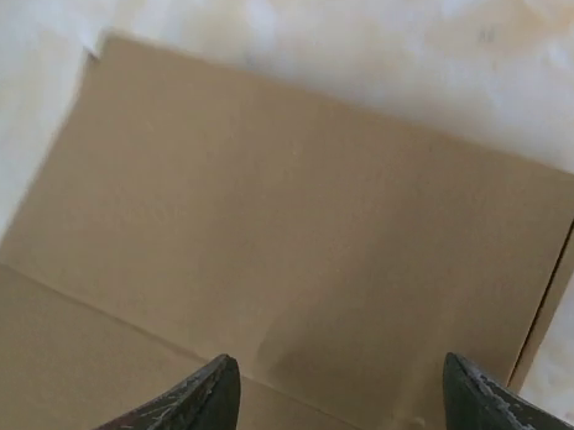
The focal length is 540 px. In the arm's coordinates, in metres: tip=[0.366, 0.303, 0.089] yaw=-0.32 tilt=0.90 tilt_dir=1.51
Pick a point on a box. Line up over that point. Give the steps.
Box: at (251, 223)
Going straight down, the gripper lands at: (358, 357)
Gap right in the image ≈ -0.039 m
Gap up in the image ≈ 0.043 m
Image right, in the arm's axes = (cos(yaw), sin(yaw)) = (cos(-0.32), sin(-0.32)) = (0.949, -0.315)
Image up, in the arm's axes = (-sin(yaw), cos(yaw)) = (0.315, 0.949)
Move = gap right × image right + gap up × image up = -0.039 × (0.949, -0.315) + 0.043 × (0.315, 0.949) = (-0.023, 0.053) m
Goal = tip + move = (0.366, 0.303) + (-0.023, 0.053) = (0.343, 0.356) m
Length of the move = √((-0.023)² + 0.053²) = 0.058 m
Lined up before the move (within 0.02 m)? 0.058 ≥ 0.02, so no
